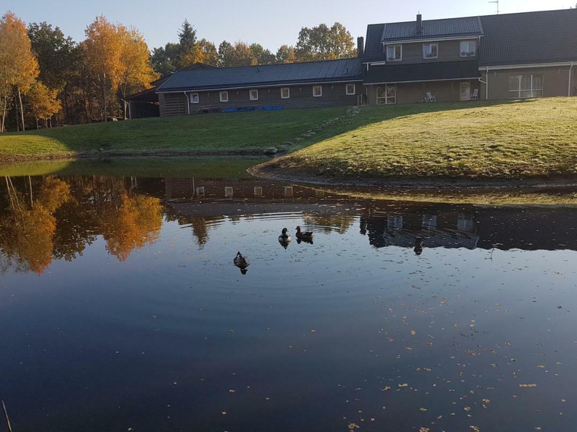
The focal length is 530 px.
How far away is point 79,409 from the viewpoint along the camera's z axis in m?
6.76

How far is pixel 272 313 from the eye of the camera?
940 cm

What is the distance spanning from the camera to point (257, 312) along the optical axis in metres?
9.47

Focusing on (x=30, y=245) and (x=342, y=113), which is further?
(x=342, y=113)

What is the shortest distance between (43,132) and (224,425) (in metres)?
60.6

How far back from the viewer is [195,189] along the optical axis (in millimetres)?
25507

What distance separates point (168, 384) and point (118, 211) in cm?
1425

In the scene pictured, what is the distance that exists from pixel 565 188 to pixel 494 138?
21.1 feet

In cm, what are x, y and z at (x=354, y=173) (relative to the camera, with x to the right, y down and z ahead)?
(316, -201, 2501)

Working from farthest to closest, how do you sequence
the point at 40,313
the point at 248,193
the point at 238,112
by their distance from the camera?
1. the point at 238,112
2. the point at 248,193
3. the point at 40,313

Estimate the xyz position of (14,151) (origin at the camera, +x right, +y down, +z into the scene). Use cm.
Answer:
(-2700, -634, 5202)

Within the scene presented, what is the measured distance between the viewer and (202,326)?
8.94 meters

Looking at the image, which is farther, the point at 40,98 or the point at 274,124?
the point at 40,98

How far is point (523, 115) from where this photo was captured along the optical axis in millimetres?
32152

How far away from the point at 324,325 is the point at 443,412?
2.86 meters

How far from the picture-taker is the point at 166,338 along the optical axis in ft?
28.2

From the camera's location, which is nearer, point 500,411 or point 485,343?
point 500,411

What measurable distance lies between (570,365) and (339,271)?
515 cm

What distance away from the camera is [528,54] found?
48.8 metres

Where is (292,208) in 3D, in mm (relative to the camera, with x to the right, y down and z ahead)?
(147, -263, 18888)

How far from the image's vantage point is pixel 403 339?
8.26 metres

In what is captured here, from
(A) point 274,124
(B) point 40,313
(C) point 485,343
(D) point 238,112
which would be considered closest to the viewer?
(C) point 485,343

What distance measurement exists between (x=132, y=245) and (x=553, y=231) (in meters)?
11.6
